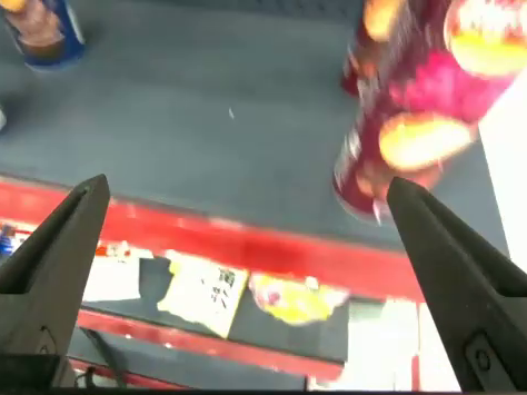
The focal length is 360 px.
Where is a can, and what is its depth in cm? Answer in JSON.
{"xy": [466, 42], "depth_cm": 15.5}
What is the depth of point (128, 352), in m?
1.00
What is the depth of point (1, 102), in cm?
35.5
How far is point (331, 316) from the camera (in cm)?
65.0
